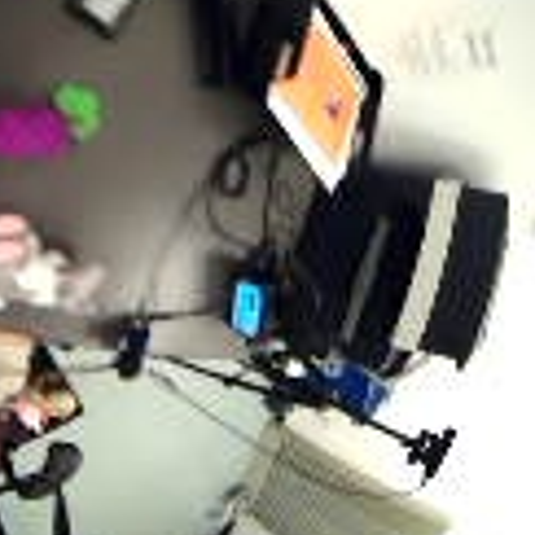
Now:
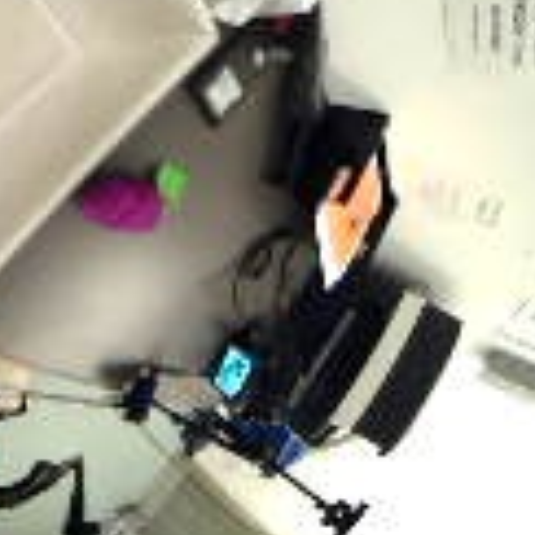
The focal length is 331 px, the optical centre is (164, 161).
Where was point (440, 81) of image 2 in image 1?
out of view
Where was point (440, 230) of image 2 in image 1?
[440, 92]
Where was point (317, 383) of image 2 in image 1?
[369, 308]
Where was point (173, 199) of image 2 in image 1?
[87, 123]
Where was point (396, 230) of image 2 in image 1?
[395, 110]
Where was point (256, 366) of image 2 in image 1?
[266, 294]
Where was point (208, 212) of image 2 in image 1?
[144, 134]
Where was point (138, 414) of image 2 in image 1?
[134, 369]
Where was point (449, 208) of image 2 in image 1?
[437, 61]
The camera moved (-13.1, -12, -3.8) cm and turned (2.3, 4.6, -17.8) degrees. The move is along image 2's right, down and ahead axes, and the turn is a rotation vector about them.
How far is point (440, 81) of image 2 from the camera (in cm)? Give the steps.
Match in image 1: out of view, so can't triangulate
Depth by eye ~ 44.3 cm
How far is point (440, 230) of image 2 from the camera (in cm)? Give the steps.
Match in image 1: (440, 92)
Lens distortion: too large to triangulate
Depth by eye ~ 70.8 cm
